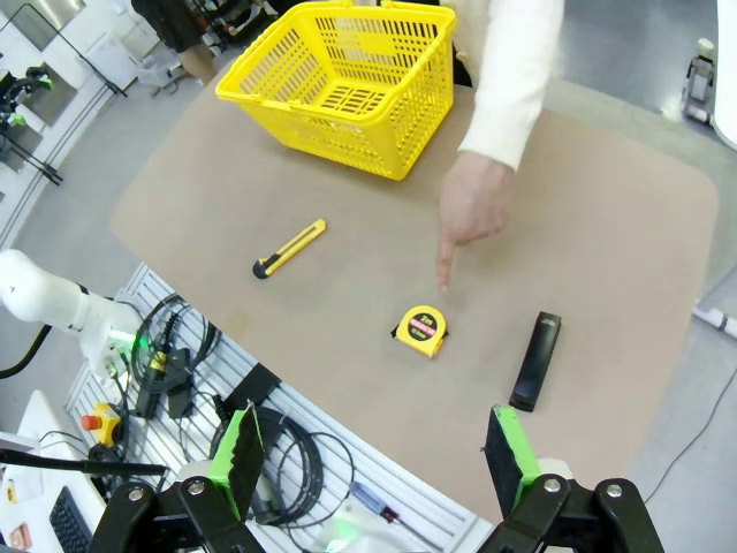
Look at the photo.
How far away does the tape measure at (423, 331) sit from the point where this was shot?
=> about 21 in
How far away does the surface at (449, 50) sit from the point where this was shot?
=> about 22 in
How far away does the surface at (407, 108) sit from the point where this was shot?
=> about 21 in
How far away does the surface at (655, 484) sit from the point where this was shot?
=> about 41 in
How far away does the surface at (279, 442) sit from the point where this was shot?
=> about 28 in
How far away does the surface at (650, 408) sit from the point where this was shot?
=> about 17 in
